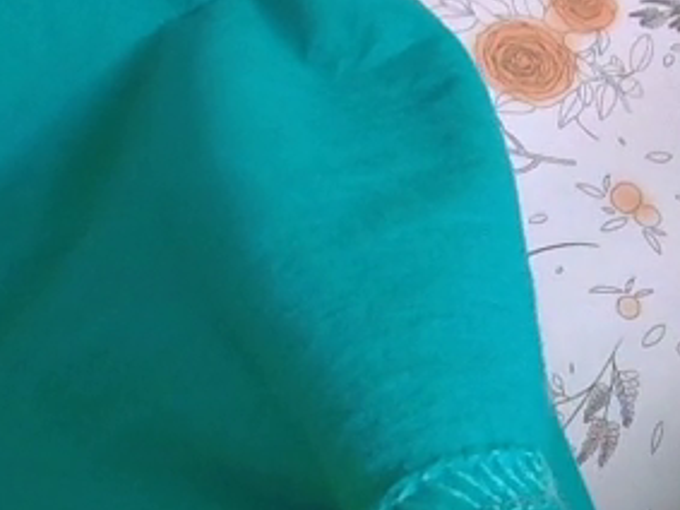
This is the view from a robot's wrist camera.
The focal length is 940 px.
> How much distance separates the camera from the spot at pixel (73,325)? Roughly is fine. Tell me briefly.
Roughly 247 millimetres.
> Which is farther away in this picture, the spot at pixel (8,222) or the spot at pixel (604,159)? Tell me briefly.
The farther one is the spot at pixel (604,159).
> Which has the lower depth value, the spot at pixel (10,386) or the spot at pixel (649,388)? Tell me briefly.
The spot at pixel (10,386) is closer to the camera.
> I want to know how far the spot at pixel (10,275) is from the camera. Roughly is fine. Tell me briefly.
Looks like 260 millimetres.
